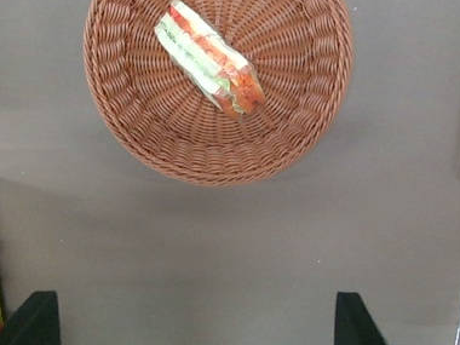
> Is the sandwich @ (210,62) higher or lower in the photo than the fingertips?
higher
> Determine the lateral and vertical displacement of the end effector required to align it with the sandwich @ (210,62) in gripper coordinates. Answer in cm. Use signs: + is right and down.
[-1.1, -8.6]
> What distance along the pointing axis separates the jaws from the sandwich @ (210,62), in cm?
31.2
